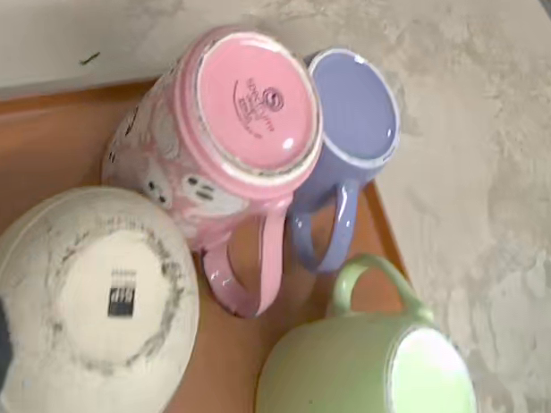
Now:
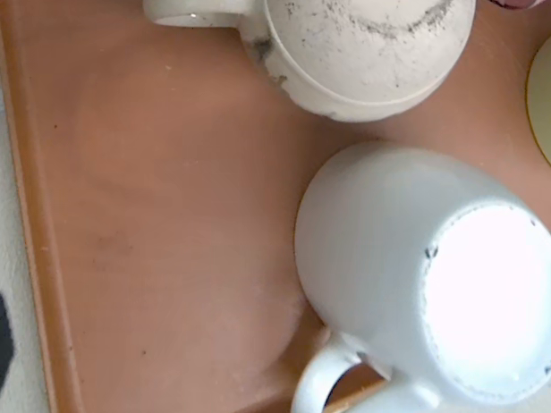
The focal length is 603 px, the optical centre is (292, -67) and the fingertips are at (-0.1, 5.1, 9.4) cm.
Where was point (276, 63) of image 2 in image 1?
out of view
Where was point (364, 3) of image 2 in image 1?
[87, 339]
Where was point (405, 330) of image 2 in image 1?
out of view
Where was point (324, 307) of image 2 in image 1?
out of view
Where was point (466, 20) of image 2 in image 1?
[186, 344]
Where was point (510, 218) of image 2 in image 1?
out of view
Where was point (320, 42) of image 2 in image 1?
[39, 385]
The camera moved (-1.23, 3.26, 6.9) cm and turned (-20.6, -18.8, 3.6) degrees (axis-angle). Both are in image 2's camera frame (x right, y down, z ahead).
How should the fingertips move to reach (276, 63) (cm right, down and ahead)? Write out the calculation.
Match in image 1: out of view, so can't triangulate
Depth ≈ 22.9 cm
Right of the camera ≈ -0.6 cm
Down from the camera ≈ 4.6 cm
From the fingertips = (right, down, depth) - fingertips = (-0.6, 4.6, 22.9) - (-0.1, 5.1, 9.4) = (-0.5, -0.5, 13.5) cm
Between the fingers? no
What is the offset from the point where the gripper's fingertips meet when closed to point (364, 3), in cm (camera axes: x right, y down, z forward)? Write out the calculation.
Match in image 1: (87, 339)
Lens distortion: small, but non-square pixels can throw off triangulation
Depth ≈ 21.7 cm
Right of the camera = (x - centre x) × depth / focal length = (364 - 292) × 21.7 / 603 = 2.6 cm
Down from the camera = (y - centre y) × depth / focal length = (3 - (-67)) × 21.7 / 603 = 2.5 cm
From the fingertips = (right, down, depth) - fingertips = (2.6, 2.5, 21.7) - (-0.1, 5.1, 9.4) = (2.7, -2.6, 12.3) cm
Between the fingers? no
